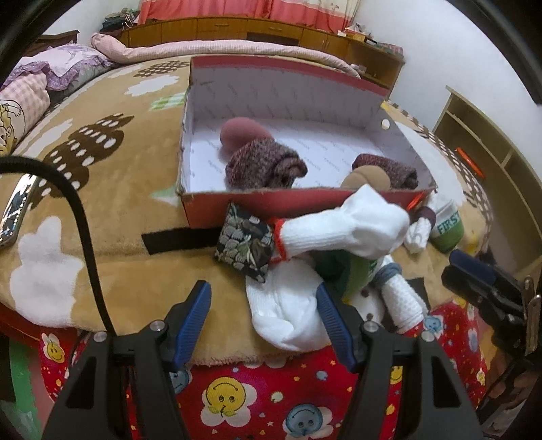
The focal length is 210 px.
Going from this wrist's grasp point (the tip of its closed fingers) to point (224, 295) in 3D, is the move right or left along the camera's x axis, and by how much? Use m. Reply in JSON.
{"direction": "left", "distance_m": 0.027}

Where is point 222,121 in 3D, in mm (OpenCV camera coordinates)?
(-51, -139, 234)

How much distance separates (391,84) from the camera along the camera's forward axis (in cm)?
137.7

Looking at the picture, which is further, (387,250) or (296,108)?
(296,108)

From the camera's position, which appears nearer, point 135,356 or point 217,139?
point 135,356

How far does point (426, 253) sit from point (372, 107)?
0.737ft

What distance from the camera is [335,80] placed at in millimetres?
204

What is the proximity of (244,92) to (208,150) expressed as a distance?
0.09 metres

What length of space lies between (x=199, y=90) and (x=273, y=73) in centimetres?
8.9

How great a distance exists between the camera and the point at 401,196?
166mm

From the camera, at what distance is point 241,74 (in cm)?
18.6

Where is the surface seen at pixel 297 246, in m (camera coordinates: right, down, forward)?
(0.019, 0.008, 0.107)

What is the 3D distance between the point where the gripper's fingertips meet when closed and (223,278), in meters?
0.03

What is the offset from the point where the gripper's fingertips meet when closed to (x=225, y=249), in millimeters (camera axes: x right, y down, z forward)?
(-25, -22, 10)

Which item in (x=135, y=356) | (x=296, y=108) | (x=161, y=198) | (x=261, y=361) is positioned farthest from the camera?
(x=296, y=108)

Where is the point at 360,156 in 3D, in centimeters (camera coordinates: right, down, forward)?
(11.2, -8.6, 20.8)

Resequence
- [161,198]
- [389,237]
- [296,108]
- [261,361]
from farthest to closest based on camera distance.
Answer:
[296,108], [161,198], [261,361], [389,237]

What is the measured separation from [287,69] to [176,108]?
17.7 centimetres

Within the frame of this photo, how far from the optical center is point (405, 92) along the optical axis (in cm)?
127.7

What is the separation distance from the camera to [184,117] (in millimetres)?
154

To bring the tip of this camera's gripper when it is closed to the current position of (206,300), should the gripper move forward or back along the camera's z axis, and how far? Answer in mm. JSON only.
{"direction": "back", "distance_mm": 21}

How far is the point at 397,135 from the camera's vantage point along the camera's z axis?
230 mm

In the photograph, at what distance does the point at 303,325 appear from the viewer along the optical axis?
10.6 centimetres

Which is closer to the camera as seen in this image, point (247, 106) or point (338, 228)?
point (338, 228)

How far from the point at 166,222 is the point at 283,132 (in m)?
0.18

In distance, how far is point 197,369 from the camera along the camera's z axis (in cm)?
11.7

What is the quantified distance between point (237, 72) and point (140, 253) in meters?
0.21
